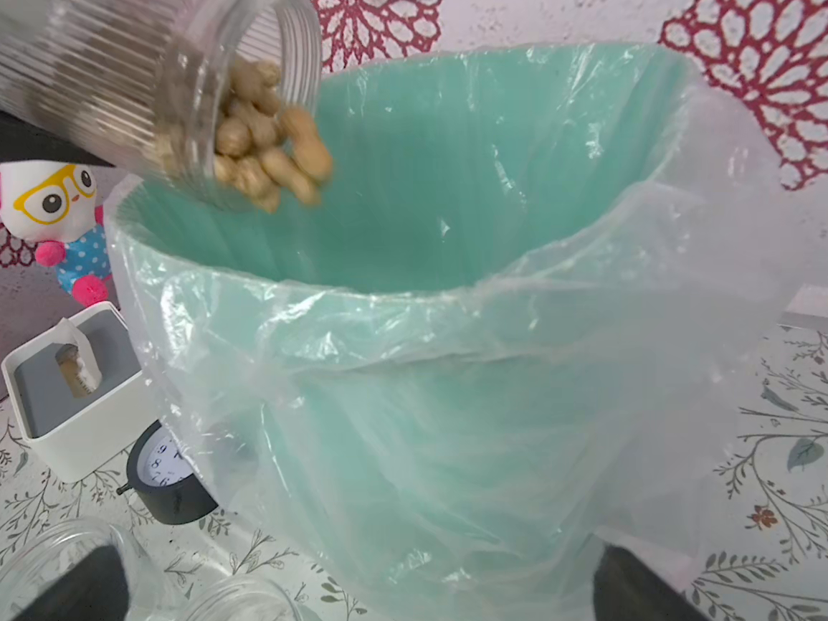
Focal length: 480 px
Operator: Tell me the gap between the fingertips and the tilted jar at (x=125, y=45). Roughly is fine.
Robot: 15 cm.
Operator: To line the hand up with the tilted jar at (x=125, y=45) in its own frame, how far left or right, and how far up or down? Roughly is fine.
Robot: Left 7 cm, then up 9 cm.
